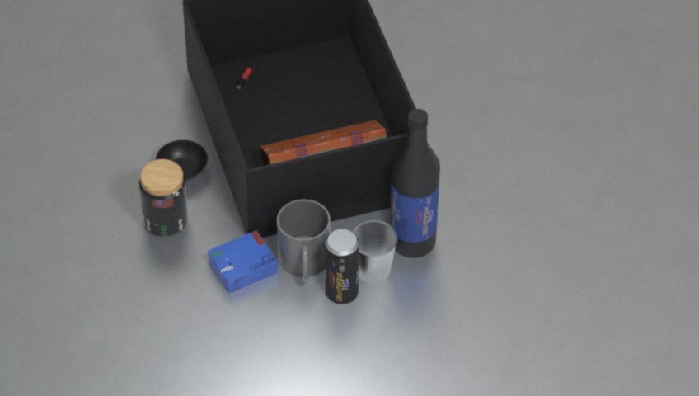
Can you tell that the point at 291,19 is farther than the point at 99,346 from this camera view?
Yes

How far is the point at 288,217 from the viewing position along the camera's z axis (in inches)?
141.89

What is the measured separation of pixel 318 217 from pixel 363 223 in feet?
0.268

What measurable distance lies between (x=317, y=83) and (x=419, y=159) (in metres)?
0.457

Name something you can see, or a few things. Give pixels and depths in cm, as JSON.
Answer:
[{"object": "can", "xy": [342, 266], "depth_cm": 349.0}, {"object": "box", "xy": [242, 261], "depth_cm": 358.7}]

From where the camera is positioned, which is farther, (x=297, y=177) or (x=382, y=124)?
(x=382, y=124)

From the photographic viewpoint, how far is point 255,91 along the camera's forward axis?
3863mm

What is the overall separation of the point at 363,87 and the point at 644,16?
20.87 inches

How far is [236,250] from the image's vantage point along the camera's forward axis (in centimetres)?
360.2

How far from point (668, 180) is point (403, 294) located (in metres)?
0.508

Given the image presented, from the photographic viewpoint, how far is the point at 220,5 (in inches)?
149.46

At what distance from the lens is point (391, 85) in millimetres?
3717

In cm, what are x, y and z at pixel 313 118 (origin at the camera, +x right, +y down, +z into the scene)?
(-6.1, -13.6, 382.4)

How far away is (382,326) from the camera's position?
3544 millimetres

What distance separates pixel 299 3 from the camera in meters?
3.851

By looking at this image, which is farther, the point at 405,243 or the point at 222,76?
the point at 222,76

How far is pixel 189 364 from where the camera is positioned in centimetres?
349.4

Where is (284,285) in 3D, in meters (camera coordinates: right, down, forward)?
(-0.104, 0.141, 3.595)
